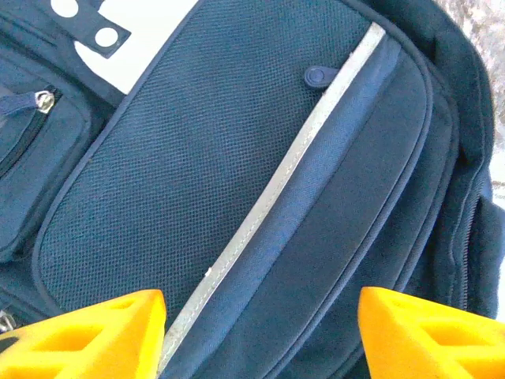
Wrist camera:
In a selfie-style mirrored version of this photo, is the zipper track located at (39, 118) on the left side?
no
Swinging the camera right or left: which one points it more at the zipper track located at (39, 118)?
left
